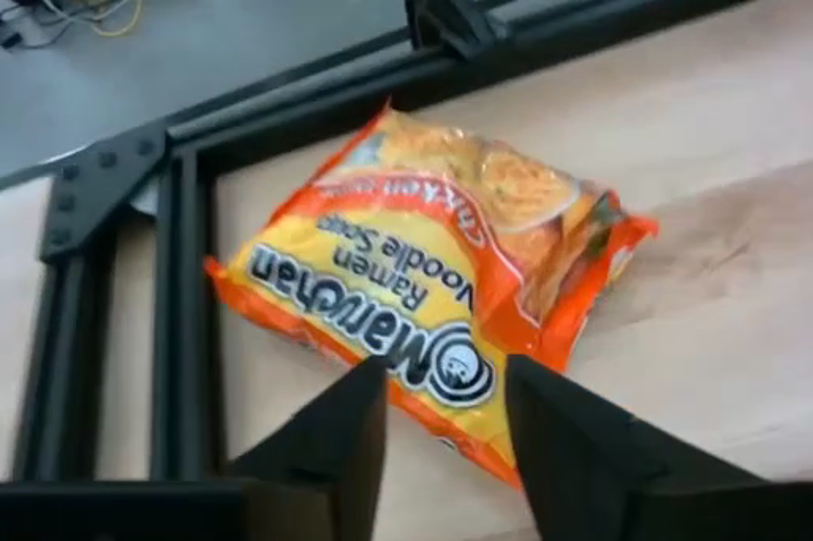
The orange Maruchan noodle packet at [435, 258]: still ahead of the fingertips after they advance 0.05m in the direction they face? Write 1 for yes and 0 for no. 1
